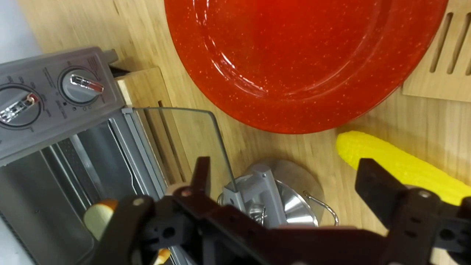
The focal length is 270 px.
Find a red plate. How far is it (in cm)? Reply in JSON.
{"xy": [295, 63], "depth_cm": 28.5}
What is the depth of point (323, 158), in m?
0.319
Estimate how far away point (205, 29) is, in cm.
31.5
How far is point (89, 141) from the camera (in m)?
0.408
